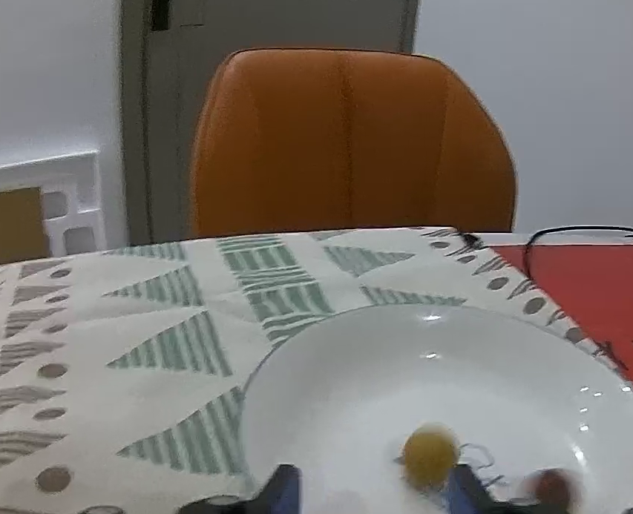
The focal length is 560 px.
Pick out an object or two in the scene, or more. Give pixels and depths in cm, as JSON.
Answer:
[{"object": "small yellow fruit", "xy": [430, 454], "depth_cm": 22.8}, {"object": "small brown fruit", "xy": [553, 486], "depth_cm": 21.1}, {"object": "white plate", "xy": [627, 393], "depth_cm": 25.6}, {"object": "patterned tablecloth", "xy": [11, 356], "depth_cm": 32.1}]

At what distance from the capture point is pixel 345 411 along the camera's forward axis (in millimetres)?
278

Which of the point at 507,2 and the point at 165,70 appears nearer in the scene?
the point at 507,2

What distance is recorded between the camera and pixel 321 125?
2.465 feet

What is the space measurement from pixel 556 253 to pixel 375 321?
309 millimetres

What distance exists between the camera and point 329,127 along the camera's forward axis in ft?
2.496

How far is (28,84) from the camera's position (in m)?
1.399

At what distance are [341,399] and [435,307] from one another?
0.084m

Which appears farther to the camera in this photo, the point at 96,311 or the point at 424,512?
the point at 96,311

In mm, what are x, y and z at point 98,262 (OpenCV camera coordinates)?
(-186, -1, 446)

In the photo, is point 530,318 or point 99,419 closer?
point 99,419

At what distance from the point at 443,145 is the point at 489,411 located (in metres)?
0.579

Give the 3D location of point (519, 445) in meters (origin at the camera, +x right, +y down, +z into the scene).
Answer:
(0.106, 0.097, 0.264)

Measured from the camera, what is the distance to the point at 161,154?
1604 mm

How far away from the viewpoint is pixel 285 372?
0.271m

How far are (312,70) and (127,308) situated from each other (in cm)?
49.5

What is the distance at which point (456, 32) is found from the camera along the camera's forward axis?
1.441 m

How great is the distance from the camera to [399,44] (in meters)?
1.669
